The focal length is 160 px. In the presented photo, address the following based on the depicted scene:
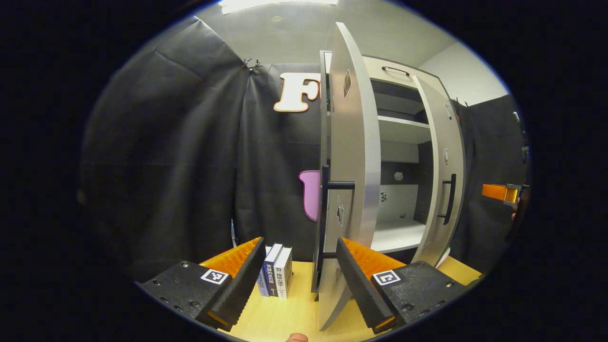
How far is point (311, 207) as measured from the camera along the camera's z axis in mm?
675

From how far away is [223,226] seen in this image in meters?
0.510

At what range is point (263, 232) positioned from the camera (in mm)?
682

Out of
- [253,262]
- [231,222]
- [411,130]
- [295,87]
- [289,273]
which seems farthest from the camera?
[295,87]

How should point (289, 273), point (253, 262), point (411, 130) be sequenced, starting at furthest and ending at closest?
point (289, 273), point (411, 130), point (253, 262)

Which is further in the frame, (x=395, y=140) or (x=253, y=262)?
(x=395, y=140)

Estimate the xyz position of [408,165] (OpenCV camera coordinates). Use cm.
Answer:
(49.1, -4.6, 58.9)

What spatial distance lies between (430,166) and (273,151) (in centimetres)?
72.3

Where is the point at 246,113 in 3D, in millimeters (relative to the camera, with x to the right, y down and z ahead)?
(-273, -326, 639)

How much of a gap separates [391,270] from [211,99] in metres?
0.637

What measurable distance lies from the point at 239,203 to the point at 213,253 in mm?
278

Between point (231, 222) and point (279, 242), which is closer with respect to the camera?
point (231, 222)

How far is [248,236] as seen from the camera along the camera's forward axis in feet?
2.083

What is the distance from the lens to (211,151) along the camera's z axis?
45.6 cm

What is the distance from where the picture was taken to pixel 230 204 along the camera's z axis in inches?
22.45

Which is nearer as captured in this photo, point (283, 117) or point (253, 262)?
point (253, 262)

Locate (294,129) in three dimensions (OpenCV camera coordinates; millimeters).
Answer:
(-42, -229, 670)

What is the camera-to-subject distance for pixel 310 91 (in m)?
0.649

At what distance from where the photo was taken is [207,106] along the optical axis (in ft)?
1.319

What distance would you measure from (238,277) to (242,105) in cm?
76.5

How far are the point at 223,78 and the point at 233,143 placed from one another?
34.2cm

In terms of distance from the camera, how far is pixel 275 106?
0.663 m

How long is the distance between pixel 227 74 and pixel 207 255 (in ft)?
2.745
